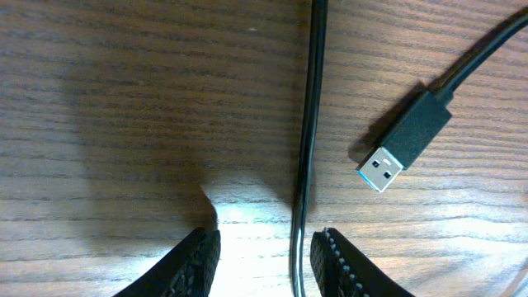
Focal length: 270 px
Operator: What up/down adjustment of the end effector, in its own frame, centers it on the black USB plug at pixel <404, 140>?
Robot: 3.2 cm up
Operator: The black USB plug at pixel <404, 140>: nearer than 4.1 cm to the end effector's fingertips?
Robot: no
